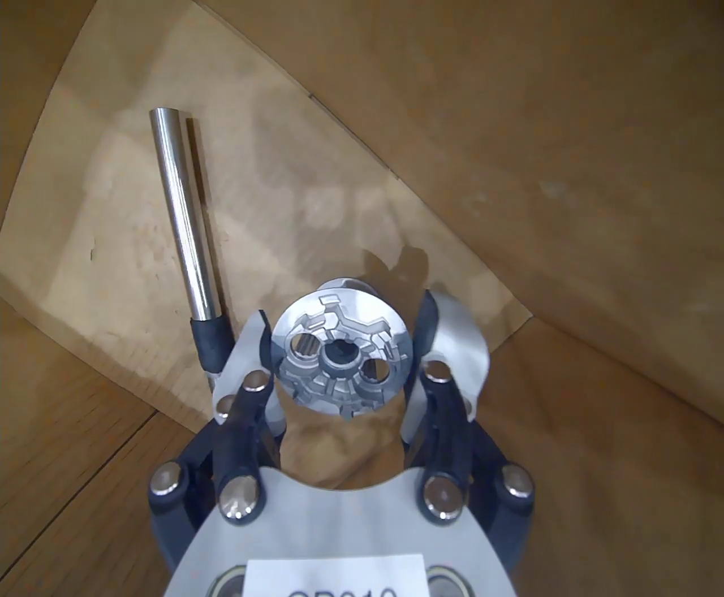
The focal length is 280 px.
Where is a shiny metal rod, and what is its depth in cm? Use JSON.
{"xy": [167, 121], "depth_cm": 12.0}
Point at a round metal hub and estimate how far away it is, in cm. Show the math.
Position in the image: (340, 345)
Edge pixels: (283, 387), (399, 316)
Span in the image = sqrt((399 - 283)^2 + (387 - 316)^2) = 136 px
Actual span ≈ 5.4 cm
Depth = focal length * actual span / span in the image = 280 * 5.4 / 136 = 11.1 cm
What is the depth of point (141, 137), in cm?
13.6
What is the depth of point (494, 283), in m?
0.156
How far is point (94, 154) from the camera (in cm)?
13.8
